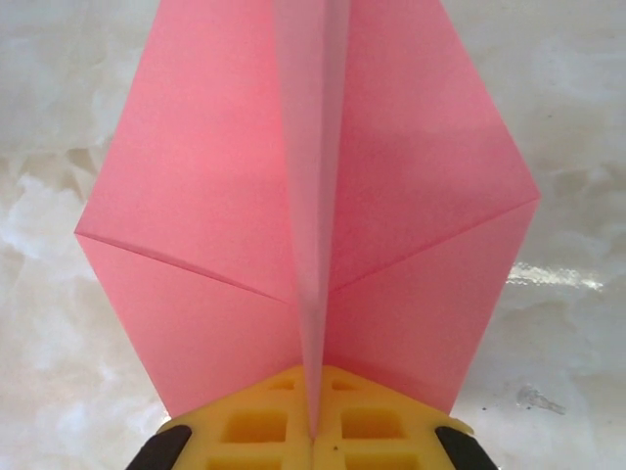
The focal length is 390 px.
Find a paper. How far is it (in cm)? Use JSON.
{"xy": [377, 222], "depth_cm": 9.2}
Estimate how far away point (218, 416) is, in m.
0.066
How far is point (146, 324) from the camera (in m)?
0.095
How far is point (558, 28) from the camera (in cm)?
11.8
